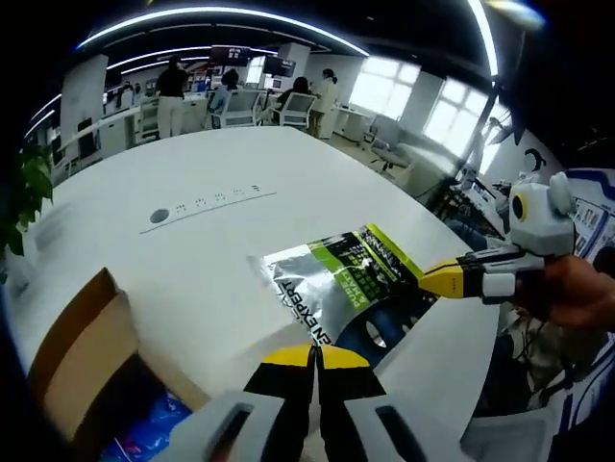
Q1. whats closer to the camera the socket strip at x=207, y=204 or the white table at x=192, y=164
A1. The closer one is the socket strip.

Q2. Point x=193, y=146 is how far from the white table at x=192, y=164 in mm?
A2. 162 mm

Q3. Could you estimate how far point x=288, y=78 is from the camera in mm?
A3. Maybe 2430 mm.

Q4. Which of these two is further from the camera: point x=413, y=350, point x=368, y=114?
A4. Looks like point x=368, y=114.

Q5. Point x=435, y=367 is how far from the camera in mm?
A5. That's 223 mm.

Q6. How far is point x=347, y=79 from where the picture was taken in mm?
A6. I'd estimate 3515 mm.

